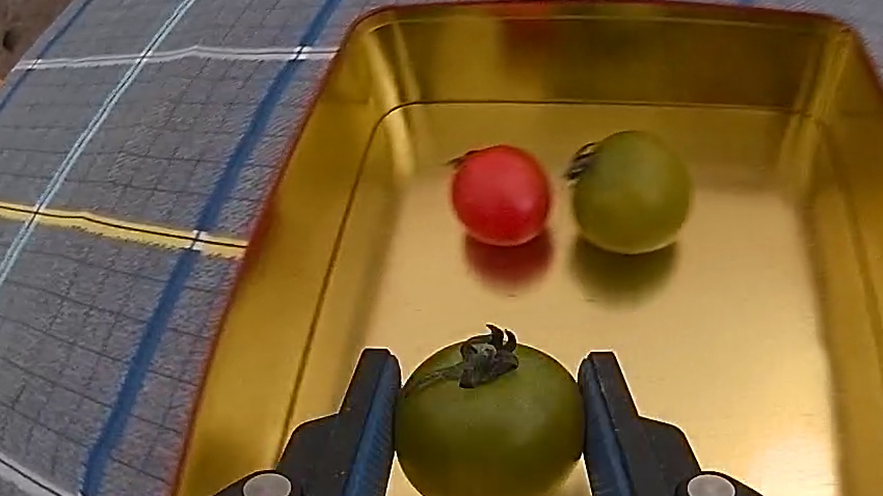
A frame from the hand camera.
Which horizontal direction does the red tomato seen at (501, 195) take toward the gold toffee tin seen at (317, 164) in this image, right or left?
left
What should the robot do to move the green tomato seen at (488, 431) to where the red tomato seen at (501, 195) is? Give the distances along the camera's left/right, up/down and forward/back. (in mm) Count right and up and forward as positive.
(4, 39, 89)
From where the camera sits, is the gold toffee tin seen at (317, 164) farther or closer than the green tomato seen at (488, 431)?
farther
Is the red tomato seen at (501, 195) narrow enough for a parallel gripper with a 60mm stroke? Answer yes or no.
Yes.
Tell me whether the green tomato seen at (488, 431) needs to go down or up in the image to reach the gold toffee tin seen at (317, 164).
up
